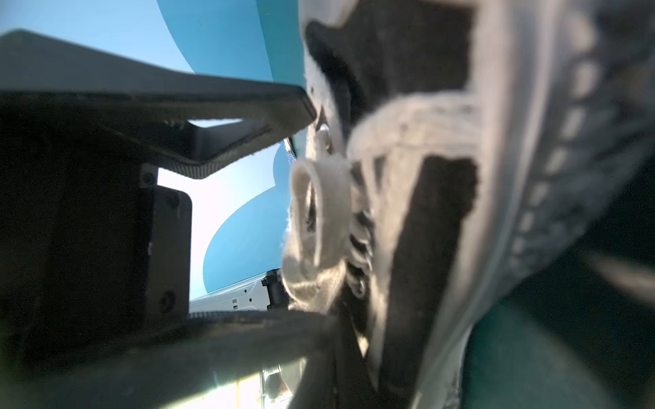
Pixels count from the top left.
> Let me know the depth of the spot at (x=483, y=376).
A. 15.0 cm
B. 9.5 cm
B.
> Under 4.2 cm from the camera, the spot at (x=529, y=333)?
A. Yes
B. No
B.
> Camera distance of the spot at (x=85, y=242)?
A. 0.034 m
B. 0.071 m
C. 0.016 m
B.
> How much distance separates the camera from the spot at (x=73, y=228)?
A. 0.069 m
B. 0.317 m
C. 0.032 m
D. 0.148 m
A.
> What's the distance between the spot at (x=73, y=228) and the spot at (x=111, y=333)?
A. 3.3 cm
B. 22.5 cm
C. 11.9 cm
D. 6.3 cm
A.
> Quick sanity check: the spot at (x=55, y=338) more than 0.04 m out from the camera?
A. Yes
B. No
A.
